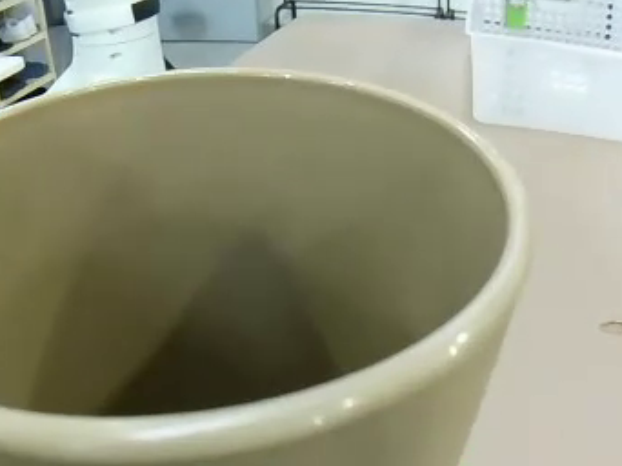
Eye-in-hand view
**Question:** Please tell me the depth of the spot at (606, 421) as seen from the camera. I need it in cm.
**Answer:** Roughly 24.5 centimetres from the viewpoint.

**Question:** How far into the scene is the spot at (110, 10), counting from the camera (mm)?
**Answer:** Maybe 717 millimetres.

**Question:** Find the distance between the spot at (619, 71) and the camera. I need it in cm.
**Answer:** The depth is 44.9 centimetres.

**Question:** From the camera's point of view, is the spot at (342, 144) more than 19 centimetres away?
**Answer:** No.

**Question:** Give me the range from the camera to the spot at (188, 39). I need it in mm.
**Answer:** It's 3899 millimetres away.

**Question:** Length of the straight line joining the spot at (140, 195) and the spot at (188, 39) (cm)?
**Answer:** Roughly 401.8 centimetres.

